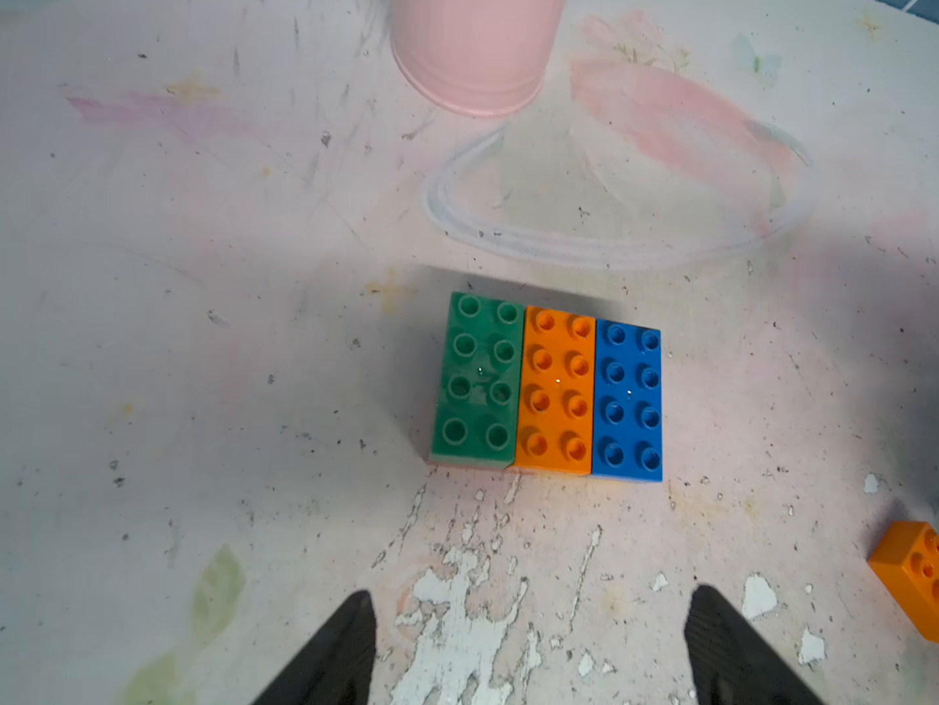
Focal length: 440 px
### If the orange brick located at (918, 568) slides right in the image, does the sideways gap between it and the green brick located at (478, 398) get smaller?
no

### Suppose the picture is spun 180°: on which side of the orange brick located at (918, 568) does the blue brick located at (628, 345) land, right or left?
right

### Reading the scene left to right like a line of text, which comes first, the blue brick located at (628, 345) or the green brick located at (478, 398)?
the green brick

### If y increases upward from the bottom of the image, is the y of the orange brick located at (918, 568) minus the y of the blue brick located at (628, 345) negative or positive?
negative

